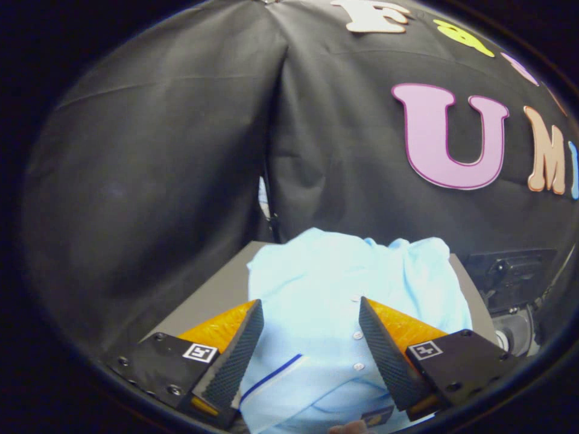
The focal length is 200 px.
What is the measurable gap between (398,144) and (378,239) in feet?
0.957

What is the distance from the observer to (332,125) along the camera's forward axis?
430 mm

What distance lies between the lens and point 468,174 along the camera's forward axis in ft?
1.052

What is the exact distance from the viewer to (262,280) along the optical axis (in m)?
0.209

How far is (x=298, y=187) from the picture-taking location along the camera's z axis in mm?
526

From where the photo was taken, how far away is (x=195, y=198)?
351mm

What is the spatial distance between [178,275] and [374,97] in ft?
2.035

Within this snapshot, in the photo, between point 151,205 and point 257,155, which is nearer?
point 151,205

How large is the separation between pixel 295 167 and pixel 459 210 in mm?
458

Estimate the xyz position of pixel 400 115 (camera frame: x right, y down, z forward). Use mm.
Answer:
(247, -279, 348)

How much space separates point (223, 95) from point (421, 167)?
48.3 cm

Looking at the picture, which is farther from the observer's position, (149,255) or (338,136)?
(338,136)

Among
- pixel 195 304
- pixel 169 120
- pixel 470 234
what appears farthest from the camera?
pixel 470 234

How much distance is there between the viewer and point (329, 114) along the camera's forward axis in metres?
0.418

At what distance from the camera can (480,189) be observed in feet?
1.039

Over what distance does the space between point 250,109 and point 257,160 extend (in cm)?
15.3

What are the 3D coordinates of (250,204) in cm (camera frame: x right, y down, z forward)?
(-9.9, -3.8, 49.2)

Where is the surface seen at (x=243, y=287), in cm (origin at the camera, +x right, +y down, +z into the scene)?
(-5.7, 9.6, 22.2)

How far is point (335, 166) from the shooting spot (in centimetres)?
46.9

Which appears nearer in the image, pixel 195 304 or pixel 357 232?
pixel 195 304

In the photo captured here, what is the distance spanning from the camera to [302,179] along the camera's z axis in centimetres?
51.4

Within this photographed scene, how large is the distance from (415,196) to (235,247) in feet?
1.519

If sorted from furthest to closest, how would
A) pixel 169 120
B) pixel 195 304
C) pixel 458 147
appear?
pixel 458 147 > pixel 169 120 > pixel 195 304
